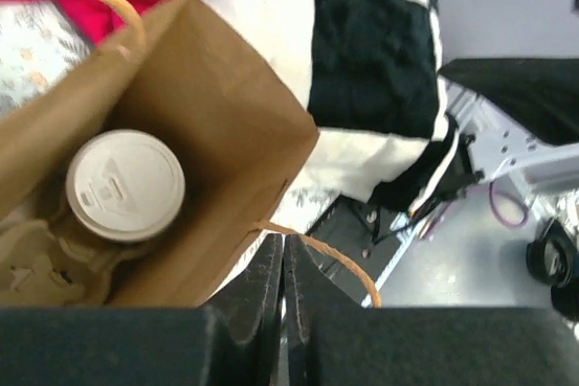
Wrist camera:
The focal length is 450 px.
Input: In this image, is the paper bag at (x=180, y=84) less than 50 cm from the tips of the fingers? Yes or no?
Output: yes
